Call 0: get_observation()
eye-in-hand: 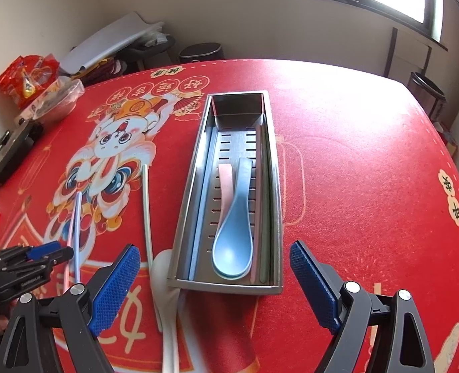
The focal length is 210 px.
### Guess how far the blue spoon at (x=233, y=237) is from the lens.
19.1 cm

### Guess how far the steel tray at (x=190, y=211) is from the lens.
20.4 cm

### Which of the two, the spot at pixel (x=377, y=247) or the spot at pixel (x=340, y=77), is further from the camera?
the spot at pixel (x=340, y=77)

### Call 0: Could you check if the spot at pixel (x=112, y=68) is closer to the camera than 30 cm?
no

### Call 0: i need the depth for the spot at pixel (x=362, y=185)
23.6 cm

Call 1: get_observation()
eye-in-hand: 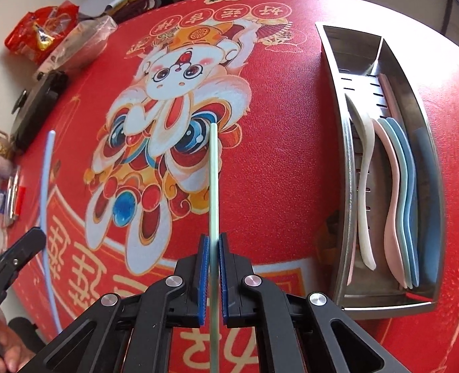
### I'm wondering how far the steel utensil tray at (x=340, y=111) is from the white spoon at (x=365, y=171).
4.9 cm

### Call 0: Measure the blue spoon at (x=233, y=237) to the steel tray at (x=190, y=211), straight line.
5.1 cm

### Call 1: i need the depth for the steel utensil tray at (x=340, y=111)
13.1 cm

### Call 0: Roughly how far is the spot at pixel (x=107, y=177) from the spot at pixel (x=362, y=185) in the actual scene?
37.7 cm

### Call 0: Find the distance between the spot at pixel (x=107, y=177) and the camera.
29.0 cm

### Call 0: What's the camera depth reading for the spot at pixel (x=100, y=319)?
5.8 cm

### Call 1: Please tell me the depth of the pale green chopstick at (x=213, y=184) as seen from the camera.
14.3 cm

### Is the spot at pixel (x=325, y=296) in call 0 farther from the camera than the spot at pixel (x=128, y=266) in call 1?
no

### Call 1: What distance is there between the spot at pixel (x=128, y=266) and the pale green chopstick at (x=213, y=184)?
12.6 cm

